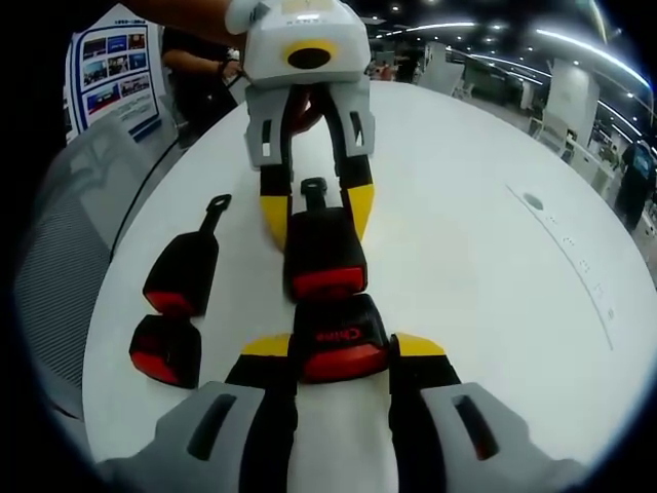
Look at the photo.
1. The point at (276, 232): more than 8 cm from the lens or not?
yep
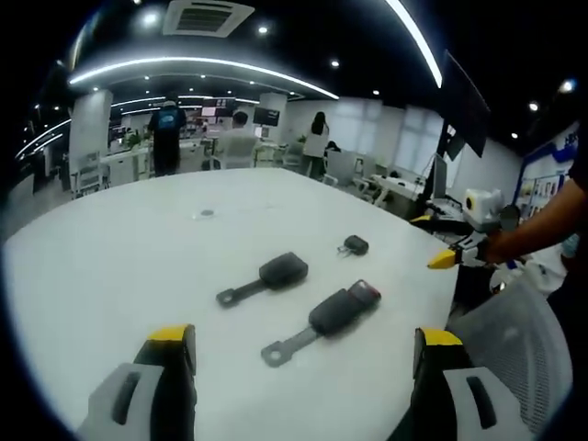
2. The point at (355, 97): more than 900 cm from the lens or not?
nope
